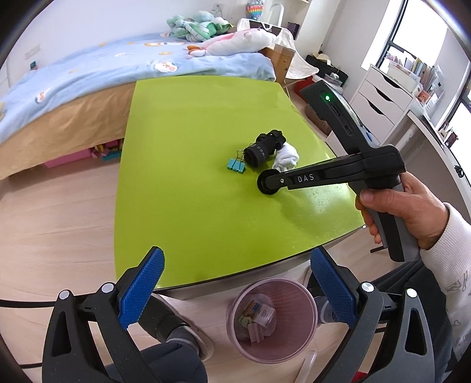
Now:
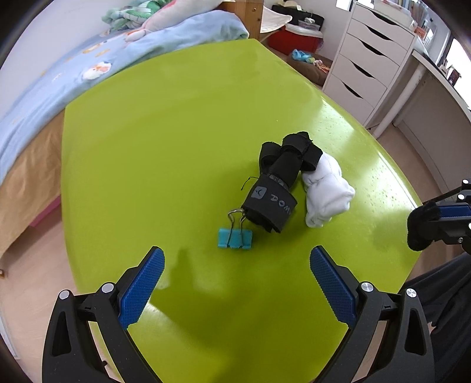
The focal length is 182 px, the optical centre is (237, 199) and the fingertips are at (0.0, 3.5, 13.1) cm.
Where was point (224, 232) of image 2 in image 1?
[231, 160]
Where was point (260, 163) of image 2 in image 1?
[256, 140]
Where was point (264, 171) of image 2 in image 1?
[257, 141]
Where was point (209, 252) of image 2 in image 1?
[221, 169]
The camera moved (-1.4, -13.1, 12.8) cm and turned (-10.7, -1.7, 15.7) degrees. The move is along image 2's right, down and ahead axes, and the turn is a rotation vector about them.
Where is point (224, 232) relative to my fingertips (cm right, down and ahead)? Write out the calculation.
Match in image 1: (231, 160)
Lens distortion: small
Without the rotation = (231, 160) rotated by (10.7, 1.7, -15.7) degrees = (220, 126)
Disparity in y = 126 - 232 = -106 px
Pixels from centre = 126 - 199 = -73 px
Depth = (focal length · move down - pixels from centre · move ahead) / disparity = (182 · (-13.1) - (-73) · 12.8) / (-106) = (-2384.2 - (-934.4)) / (-106) = -1449.8 / (-106) = 13.7 cm
Right of the camera = (x - centre x) · depth / focal length = (224 - 237) · 13.7 / 182 = -1.0 cm
Down from the camera = (y - centre y) · depth / focal length = (232 - 199) · 13.7 / 182 = 2.5 cm
From the fingertips = (right, down, depth) - fingertips = (-1.0, 2.5, 13.7) - (0.0, 3.5, 13.1) = (-1.0, -1.0, 0.6) cm
Would closing now pinch that exact spot? maybe
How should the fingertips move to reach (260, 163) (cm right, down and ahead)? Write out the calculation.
Match in image 1: (256, 140)
Lens distortion: too large to triangulate
Depth by eye ≈ 13.9 cm
Right of the camera = (x - centre x) · depth / focal length = (260 - 237) · 13.9 / 182 = 1.8 cm
Down from the camera = (y - centre y) · depth / focal length = (163 - 199) · 13.9 / 182 = -2.7 cm
From the fingertips = (right, down, depth) - fingertips = (1.8, -2.7, 13.9) - (0.0, 3.5, 13.1) = (1.8, -6.2, 0.8) cm
Would closing now pinch that exact spot? no
